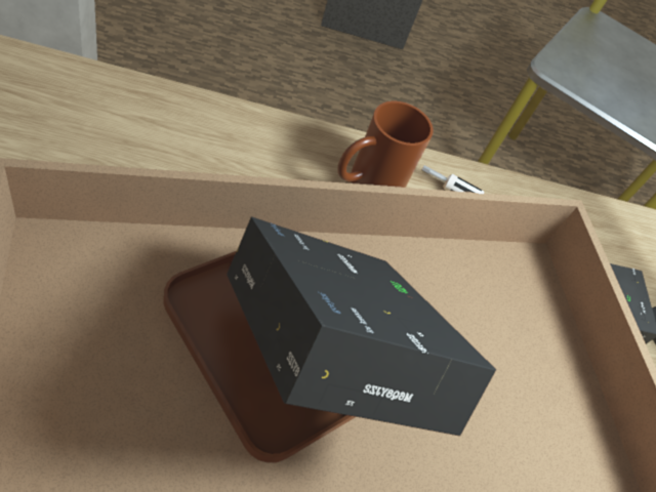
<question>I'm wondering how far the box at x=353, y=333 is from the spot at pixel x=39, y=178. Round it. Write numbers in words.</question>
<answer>thirty-four centimetres</answer>
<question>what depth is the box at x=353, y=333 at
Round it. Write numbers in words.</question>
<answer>forty-one centimetres</answer>
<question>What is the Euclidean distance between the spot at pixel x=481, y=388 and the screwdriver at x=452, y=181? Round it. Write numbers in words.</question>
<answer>thirty-six centimetres</answer>
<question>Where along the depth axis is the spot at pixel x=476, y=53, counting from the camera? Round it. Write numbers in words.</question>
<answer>two hundred twenty-two centimetres</answer>
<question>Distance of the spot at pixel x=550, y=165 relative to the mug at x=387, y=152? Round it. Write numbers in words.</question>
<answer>one hundred forty-three centimetres</answer>
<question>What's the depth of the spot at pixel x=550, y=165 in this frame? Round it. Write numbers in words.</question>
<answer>one hundred ninety-six centimetres</answer>
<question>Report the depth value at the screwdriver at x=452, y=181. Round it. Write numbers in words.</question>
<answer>seventy-seven centimetres</answer>
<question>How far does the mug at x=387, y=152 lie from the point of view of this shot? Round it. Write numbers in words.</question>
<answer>sixty-nine centimetres</answer>
